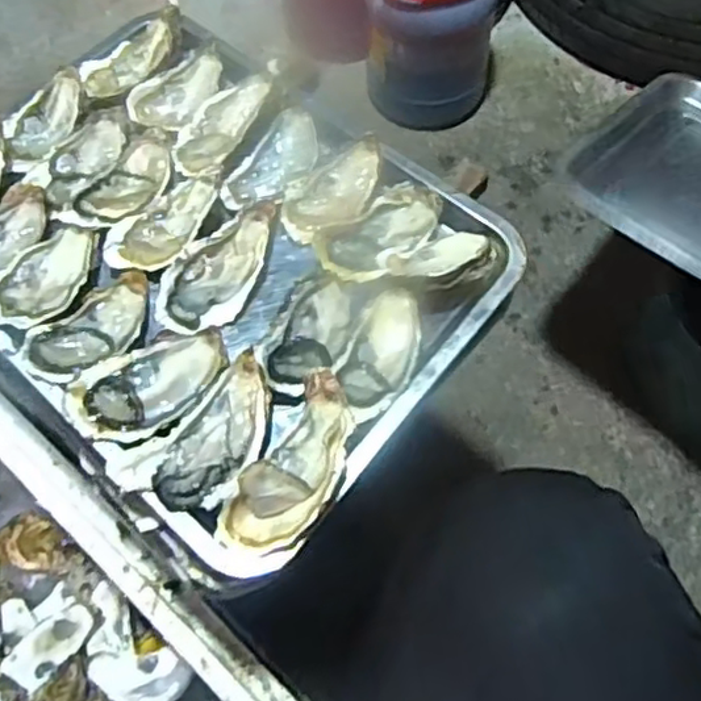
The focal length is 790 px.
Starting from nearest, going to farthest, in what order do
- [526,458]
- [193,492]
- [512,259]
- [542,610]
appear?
[542,610]
[193,492]
[512,259]
[526,458]

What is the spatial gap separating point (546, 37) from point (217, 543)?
1.01m

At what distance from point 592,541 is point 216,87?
42.1cm

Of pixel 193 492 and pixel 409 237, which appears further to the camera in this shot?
pixel 409 237

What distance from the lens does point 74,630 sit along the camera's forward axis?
2.352 feet

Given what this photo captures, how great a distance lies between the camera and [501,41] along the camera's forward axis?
119.6 cm

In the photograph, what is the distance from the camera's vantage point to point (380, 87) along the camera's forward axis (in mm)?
1090

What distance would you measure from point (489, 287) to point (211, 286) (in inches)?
7.40

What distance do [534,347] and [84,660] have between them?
0.61 meters

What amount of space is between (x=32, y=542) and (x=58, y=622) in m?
0.08

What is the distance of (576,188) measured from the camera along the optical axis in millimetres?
700

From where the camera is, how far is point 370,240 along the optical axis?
0.55 meters

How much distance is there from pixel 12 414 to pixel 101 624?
0.640 ft

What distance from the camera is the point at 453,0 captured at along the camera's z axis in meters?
0.95

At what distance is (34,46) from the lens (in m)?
1.25

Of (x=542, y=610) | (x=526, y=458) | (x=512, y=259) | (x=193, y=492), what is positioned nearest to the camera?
(x=542, y=610)

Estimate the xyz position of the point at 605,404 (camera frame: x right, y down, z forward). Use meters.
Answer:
(0.305, 0.054, 0.995)

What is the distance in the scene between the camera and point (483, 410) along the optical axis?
100.3 cm

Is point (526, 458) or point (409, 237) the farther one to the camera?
point (526, 458)

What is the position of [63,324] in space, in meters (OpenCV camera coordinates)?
(-0.185, -0.021, 0.510)

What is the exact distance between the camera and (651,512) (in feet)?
3.13

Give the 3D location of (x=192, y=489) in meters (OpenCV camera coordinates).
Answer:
(-0.091, 0.074, 0.473)

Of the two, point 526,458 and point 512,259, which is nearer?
point 512,259
